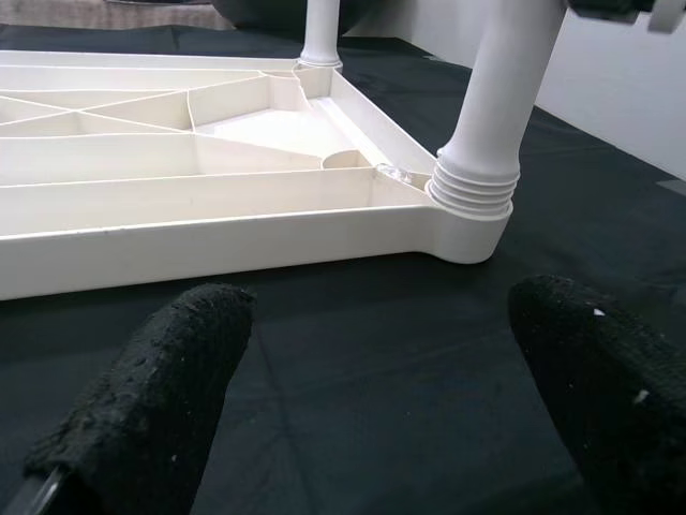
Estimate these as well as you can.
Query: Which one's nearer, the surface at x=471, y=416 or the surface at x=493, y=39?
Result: The surface at x=471, y=416
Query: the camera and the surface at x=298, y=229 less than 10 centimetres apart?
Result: Nope
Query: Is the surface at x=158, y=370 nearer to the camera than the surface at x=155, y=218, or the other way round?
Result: The surface at x=158, y=370
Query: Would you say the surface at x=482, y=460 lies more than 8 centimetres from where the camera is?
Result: Yep
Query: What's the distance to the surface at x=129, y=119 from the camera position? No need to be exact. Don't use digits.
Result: Thirty-one centimetres
